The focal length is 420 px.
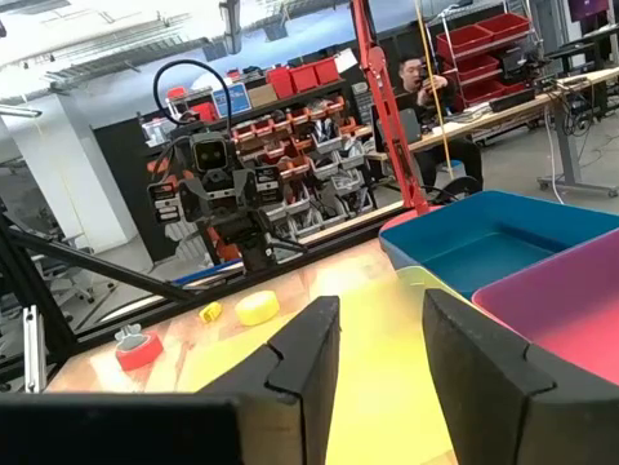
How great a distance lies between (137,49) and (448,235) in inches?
193.61

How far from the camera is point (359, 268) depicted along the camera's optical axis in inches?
26.41

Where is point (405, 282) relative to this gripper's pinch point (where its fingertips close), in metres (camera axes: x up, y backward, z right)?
(-0.033, -0.333, 0.085)

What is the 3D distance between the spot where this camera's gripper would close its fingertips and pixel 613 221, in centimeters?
39.0

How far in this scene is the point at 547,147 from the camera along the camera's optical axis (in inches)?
157.55

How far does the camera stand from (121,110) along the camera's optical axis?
4.895 metres

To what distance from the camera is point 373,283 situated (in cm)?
44.0

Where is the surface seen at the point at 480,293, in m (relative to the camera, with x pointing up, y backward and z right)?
(-0.052, -0.343, 0.144)

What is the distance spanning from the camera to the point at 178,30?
4577 mm

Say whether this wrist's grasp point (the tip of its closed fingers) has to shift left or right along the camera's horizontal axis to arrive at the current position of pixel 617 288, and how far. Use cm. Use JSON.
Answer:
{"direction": "right", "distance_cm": 26.2}

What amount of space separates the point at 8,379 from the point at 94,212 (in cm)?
466.1

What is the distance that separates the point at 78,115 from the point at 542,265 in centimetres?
541.8

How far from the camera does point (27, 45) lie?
410.6 cm

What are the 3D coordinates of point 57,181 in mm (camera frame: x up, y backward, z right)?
(564, -4832, -2787)

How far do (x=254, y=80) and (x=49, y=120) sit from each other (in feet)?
11.109

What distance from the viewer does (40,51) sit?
164.14 inches

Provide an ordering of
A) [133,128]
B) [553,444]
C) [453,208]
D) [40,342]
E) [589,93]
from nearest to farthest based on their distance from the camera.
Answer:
1. [553,444]
2. [453,208]
3. [40,342]
4. [589,93]
5. [133,128]

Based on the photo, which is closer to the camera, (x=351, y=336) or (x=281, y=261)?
(x=351, y=336)

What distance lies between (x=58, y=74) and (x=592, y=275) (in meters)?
5.357

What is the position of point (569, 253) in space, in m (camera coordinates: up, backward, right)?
(-0.019, -0.348, 0.227)

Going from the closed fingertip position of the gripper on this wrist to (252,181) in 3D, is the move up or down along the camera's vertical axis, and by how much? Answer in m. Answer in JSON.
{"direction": "up", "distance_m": 0.092}

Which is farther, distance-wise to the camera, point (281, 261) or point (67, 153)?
point (67, 153)

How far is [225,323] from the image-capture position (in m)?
0.650

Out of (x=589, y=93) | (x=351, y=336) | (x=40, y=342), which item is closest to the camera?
(x=351, y=336)

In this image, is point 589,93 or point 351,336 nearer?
point 351,336

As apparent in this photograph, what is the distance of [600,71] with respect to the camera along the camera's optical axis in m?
2.598

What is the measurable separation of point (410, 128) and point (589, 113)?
1.713 m
